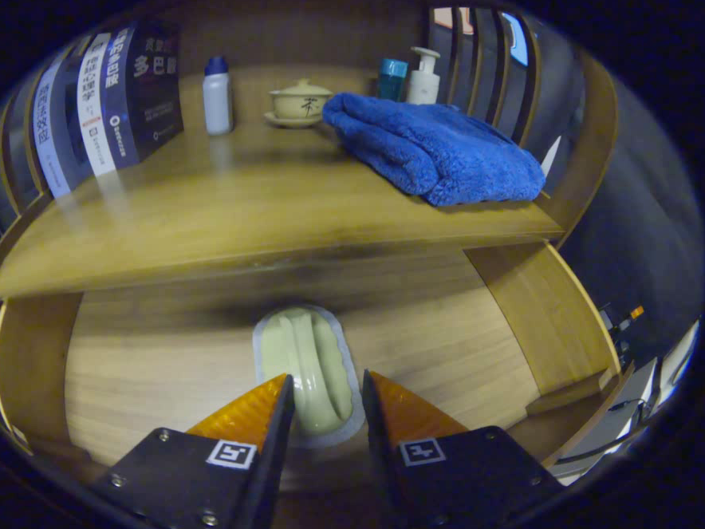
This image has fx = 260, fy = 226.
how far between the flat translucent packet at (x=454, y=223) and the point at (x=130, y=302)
Flat translucent packet not visible

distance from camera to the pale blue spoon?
Pale blue spoon not visible

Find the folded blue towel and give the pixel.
(x=437, y=151)

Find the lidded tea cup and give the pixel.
(x=298, y=102)

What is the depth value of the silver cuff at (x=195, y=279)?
Not in this picture

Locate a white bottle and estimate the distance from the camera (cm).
(x=217, y=99), 22.0 cm

